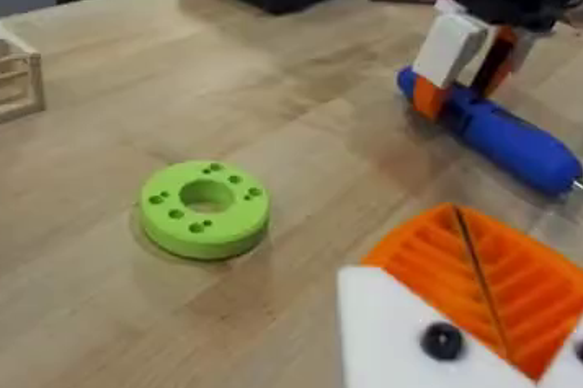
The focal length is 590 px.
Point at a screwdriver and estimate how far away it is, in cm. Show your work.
Location: (516, 145)
Edge pixels: (507, 170), (534, 125)
Span in pixels = √((534 - 507)² + (170 - 125)²) = 52 px
True span ≈ 4.5 cm
Depth = focal length · true span / span in pixels = 590 · 4.5 / 52 = 51.1 cm
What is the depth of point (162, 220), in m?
0.38
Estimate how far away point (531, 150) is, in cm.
50.4
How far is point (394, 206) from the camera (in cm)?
47.0
